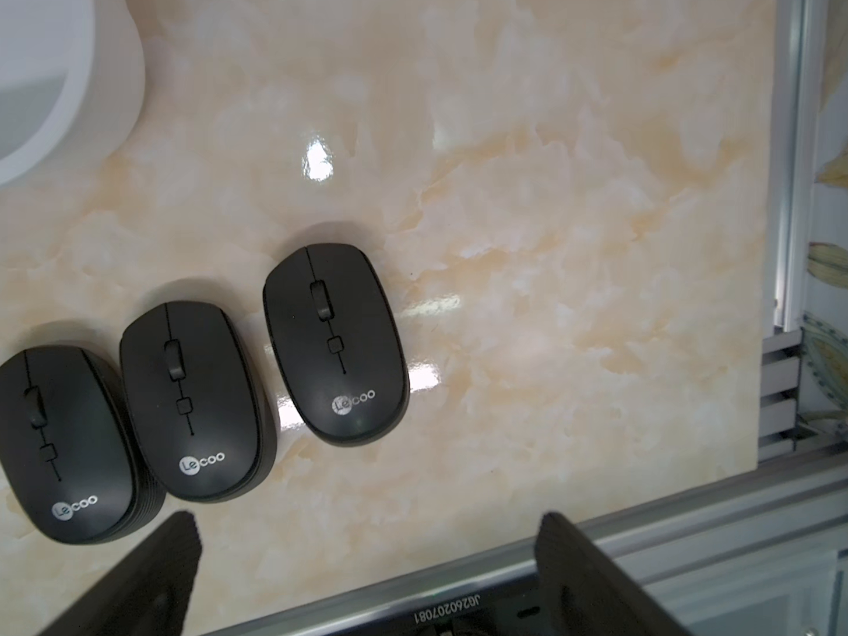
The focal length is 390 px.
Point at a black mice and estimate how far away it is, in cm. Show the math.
Pixel: (331, 327)
Endpoints: (304, 247), (368, 440)
Apparent size = sqrt((368 - 304)**2 + (440 - 247)**2) = 203 px
True size ~ 9.0 cm
Distance = focal length * true size / apparent size = 390 * 9.0 / 203 = 17.3 cm
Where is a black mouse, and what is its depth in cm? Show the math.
Pixel: (87, 490)
Endpoints: (30, 349), (108, 540)
Apparent size = sqrt((108 - 30)**2 + (540 - 349)**2) = 206 px
True size ~ 9.0 cm
Distance = focal length * true size / apparent size = 390 * 9.0 / 206 = 17.0 cm
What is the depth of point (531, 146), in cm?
19.4
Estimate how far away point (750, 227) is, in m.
0.22
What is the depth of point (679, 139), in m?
0.20
